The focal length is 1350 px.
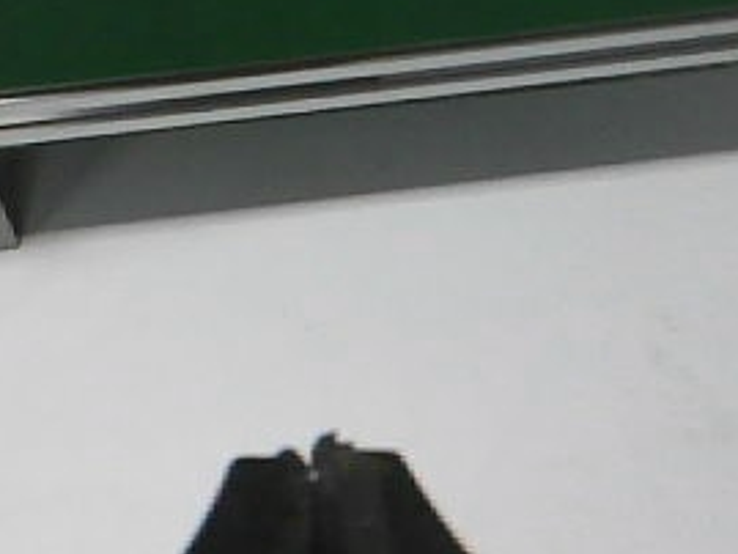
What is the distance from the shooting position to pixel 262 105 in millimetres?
318

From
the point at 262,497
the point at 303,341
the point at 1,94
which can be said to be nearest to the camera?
the point at 262,497

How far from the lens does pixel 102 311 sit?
14.17 inches

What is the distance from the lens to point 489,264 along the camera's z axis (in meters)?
0.37

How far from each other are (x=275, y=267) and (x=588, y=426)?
0.09m

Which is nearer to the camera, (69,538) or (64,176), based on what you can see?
(69,538)

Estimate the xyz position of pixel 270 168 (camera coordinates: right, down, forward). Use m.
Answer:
(-0.028, -0.031, 0.380)

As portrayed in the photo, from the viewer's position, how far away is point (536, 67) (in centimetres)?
32.5

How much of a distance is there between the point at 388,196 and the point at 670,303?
8.2 centimetres

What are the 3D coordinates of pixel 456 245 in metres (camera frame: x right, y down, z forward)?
(0.024, -0.009, 0.374)

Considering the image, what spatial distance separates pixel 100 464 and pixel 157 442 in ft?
0.05

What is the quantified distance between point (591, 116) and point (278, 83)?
0.390 feet

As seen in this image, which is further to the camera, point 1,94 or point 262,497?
point 1,94

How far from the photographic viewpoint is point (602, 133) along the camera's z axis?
0.39 metres

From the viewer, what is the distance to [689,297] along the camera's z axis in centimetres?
37.1

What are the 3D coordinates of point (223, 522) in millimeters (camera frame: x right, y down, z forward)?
(-10, 18, 97)

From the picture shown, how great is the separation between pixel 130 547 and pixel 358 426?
0.07m

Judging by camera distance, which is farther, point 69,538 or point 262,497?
point 69,538

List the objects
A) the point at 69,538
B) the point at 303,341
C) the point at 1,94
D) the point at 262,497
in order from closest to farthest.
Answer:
the point at 262,497, the point at 1,94, the point at 69,538, the point at 303,341

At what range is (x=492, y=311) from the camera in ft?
1.20

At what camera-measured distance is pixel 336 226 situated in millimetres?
374

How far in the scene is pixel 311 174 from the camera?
1.248ft

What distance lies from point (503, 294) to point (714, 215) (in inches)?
2.56
